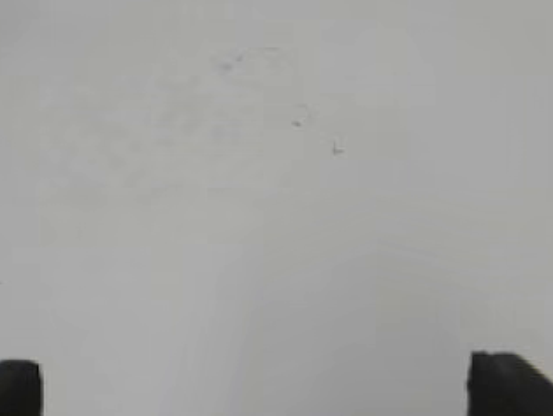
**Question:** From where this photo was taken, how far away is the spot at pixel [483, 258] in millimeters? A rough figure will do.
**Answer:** It's roughly 425 mm from the lens.

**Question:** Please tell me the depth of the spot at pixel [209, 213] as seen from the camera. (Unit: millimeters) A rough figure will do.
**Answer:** 436 mm or so.

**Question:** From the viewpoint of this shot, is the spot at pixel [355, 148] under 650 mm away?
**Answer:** Yep.

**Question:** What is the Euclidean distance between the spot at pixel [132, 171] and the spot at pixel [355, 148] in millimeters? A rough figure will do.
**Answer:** roughly 120 mm

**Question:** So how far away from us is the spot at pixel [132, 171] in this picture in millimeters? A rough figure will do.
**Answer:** Its depth is about 452 mm.

